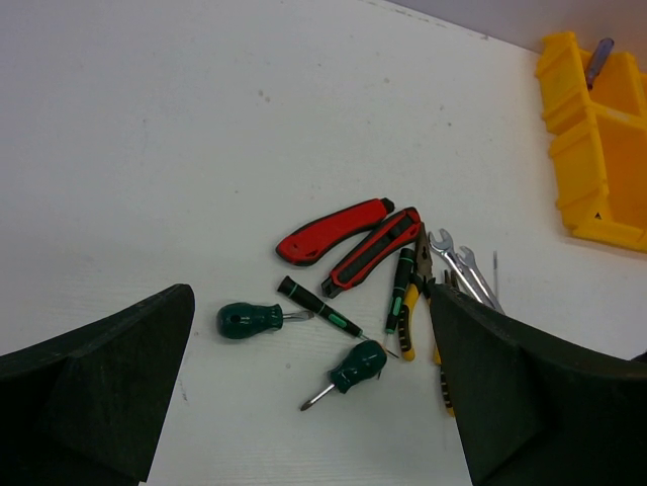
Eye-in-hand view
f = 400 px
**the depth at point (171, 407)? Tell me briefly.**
About 0.338 m from the camera.

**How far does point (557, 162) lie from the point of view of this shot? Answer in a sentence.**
I'd estimate 0.590 m.

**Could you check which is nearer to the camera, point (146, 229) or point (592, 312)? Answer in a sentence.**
It looks like point (146, 229) is nearer.

